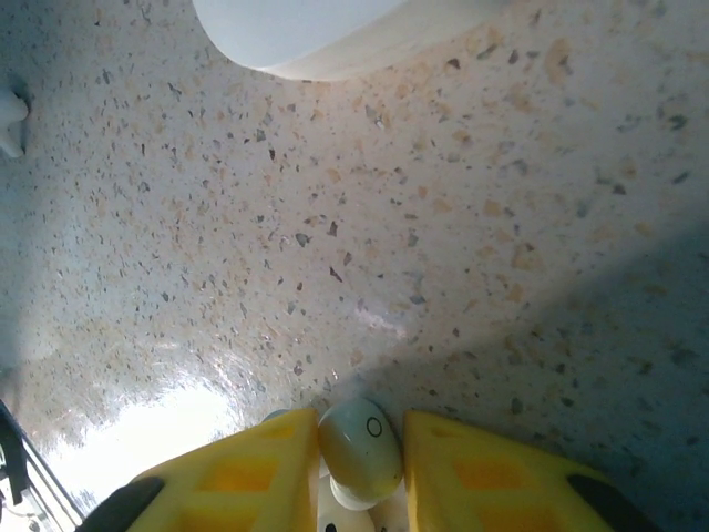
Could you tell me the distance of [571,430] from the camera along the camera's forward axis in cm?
7.2

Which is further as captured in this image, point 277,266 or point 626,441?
point 277,266

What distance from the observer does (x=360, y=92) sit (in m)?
0.084

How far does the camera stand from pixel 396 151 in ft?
0.267

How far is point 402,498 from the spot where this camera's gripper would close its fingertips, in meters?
0.020

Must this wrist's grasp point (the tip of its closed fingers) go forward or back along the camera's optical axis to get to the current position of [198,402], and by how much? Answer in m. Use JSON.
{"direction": "forward", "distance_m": 0.054}

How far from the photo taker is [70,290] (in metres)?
0.201

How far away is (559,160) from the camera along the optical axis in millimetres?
65

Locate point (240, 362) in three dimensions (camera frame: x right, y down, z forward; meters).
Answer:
(-0.034, 0.027, 0.127)

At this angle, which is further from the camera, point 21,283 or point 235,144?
point 21,283

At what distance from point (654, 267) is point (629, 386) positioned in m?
0.019

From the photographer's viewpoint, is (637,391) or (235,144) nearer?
(637,391)

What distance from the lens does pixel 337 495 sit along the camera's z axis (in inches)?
3.67

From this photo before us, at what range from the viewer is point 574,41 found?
6.1 cm

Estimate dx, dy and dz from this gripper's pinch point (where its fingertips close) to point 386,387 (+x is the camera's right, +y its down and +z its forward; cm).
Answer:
(0.5, -0.9, 0.2)

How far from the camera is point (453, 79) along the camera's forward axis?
2.84 inches

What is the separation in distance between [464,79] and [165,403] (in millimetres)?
153

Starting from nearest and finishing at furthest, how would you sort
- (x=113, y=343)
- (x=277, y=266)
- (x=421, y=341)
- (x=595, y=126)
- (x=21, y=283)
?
1. (x=595, y=126)
2. (x=421, y=341)
3. (x=277, y=266)
4. (x=113, y=343)
5. (x=21, y=283)

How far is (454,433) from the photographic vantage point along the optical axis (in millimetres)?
77

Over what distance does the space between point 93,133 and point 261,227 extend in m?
0.093

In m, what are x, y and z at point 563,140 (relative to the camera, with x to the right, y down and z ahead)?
(0.031, -0.019, 0.064)

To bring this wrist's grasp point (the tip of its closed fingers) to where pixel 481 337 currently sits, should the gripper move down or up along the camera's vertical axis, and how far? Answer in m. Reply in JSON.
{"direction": "up", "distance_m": 0.022}

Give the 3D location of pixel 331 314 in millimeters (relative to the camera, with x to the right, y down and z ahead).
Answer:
(-6, 10, 100)

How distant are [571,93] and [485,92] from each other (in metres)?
0.013

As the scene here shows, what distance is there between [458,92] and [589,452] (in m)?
0.064

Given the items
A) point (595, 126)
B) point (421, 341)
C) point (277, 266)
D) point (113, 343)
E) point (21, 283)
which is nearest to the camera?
point (595, 126)

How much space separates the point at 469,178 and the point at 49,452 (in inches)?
13.22
